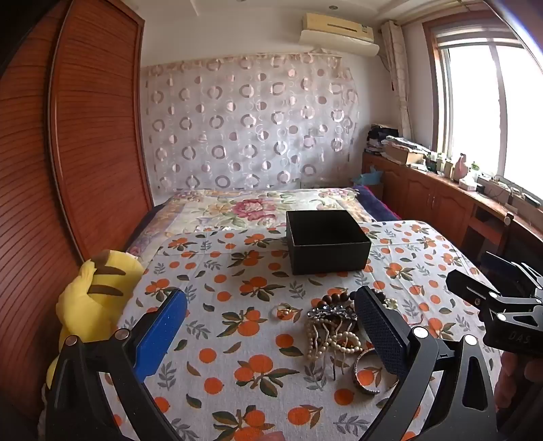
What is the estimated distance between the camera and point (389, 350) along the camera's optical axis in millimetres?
63

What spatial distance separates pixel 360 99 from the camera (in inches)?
71.78

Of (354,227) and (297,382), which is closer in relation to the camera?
(297,382)

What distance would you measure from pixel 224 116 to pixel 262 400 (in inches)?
85.18

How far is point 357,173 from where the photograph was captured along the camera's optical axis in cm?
220.7

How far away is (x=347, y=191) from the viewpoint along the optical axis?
59.32 inches

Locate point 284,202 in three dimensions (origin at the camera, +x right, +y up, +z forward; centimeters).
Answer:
(8.6, 18.4, 131.8)

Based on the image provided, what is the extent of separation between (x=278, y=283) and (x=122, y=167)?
1.061 meters

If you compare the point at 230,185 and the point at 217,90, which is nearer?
the point at 217,90

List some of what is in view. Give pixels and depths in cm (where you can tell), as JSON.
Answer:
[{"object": "floral bedspread", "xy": [244, 207], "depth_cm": 127.9}, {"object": "yellow plush toy", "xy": [91, 295]}, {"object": "gold ring", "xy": [284, 309]}, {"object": "dark ornate hair comb", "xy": [331, 313], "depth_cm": 22.9}]

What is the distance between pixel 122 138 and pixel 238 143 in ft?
4.226

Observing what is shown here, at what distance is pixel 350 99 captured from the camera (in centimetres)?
181.9

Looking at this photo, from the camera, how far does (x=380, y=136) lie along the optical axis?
1.834 metres

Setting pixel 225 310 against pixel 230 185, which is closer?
pixel 225 310

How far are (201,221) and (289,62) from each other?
1.820m

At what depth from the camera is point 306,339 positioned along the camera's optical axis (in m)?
0.223

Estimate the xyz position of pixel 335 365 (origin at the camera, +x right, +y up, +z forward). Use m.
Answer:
(0.070, -0.148, 0.188)

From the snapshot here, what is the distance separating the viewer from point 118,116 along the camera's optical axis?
75.9 centimetres
